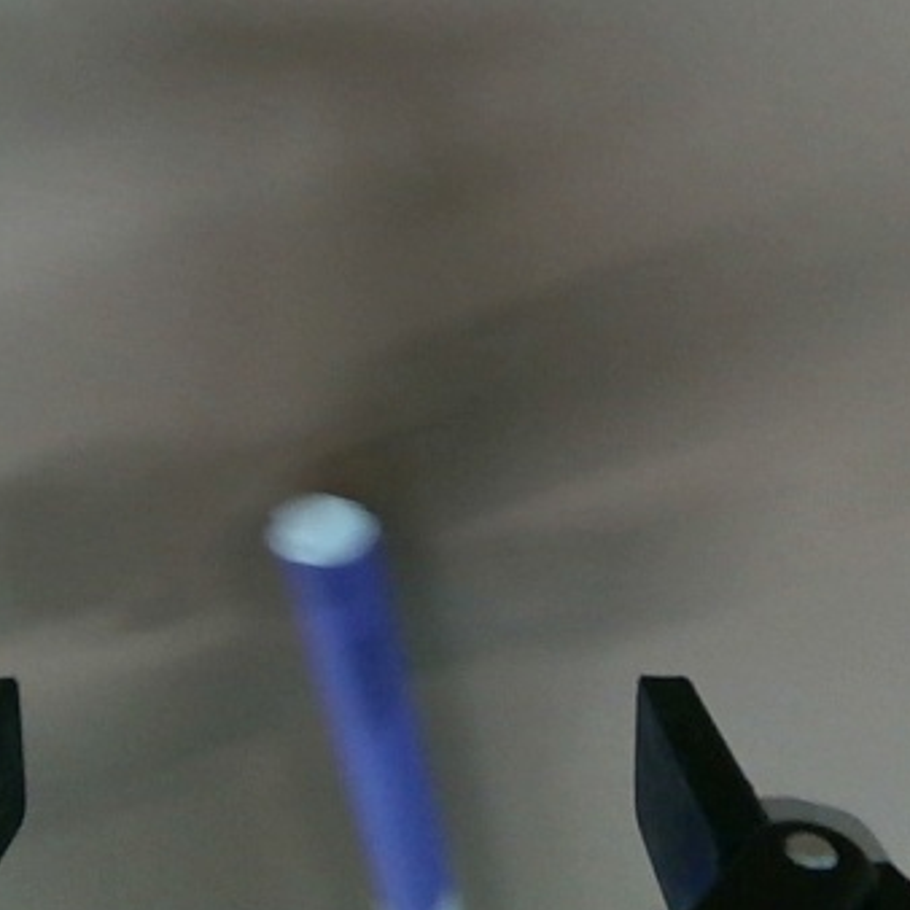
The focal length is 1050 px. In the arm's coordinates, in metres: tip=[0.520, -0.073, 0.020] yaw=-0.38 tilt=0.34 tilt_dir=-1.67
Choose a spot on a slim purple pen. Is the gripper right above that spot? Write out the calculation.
Slim purple pen: at (367, 755)
Spot straight below the gripper: (326, 637)
Gap right in the picture ≈ 0.006 m
Gap up in the picture ≈ -0.027 m
Picture right, in the arm's axes = (cos(yaw), sin(yaw)) = (cos(-0.38), sin(-0.38)) = (0.929, -0.371)
Picture up, in the arm's axes = (-sin(yaw), cos(yaw)) = (0.371, 0.929)
Move = gap right · picture right + gap up · picture up = 0.006 · (0.929, -0.371) + (-0.027) · (0.371, 0.929) = (-0.004, -0.027) m
Goal = tip + move = (0.520, -0.073) + (-0.004, -0.027) = (0.516, -0.100) m
Distance to move = √((-0.004)² + (-0.027)²) = 0.027 m
Lined up (within 0.02 m)? 0.027 ≥ 0.02, so no
